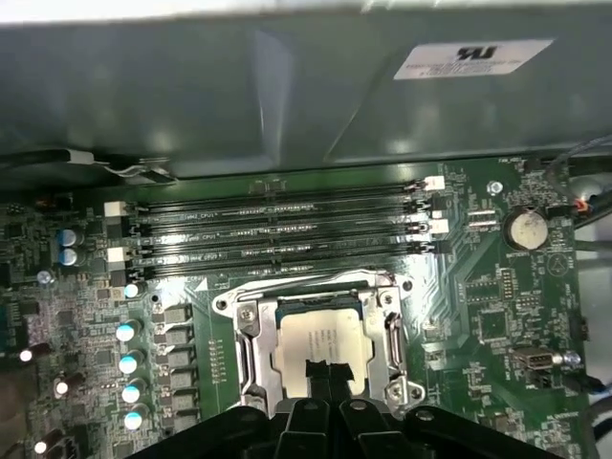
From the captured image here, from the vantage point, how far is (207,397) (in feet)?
0.621

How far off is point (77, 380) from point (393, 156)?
0.189 meters

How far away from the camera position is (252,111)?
113mm

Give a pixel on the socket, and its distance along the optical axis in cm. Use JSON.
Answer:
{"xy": [251, 357], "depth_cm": 18.6}

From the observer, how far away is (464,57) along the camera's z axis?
84mm

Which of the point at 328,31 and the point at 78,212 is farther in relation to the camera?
the point at 78,212

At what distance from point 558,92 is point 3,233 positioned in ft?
0.784

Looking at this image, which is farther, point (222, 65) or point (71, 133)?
point (71, 133)

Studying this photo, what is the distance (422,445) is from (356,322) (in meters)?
0.084

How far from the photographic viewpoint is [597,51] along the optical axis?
88 mm

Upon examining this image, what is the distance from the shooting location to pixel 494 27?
73mm

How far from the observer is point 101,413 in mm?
185

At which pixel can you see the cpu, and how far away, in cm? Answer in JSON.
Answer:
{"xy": [320, 338], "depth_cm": 18.6}

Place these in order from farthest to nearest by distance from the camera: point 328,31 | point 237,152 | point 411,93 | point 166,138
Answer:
point 237,152
point 166,138
point 411,93
point 328,31

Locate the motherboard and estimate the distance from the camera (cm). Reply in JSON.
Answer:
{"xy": [497, 316], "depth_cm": 20.2}

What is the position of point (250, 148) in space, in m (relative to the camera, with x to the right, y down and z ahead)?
(-0.023, -0.036, 0.159)

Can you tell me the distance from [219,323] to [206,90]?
0.126 metres

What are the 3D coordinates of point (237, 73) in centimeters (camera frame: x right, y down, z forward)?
(-1.6, -3.7, 8.7)

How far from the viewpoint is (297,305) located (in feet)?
0.616

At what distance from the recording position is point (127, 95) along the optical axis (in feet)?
0.317
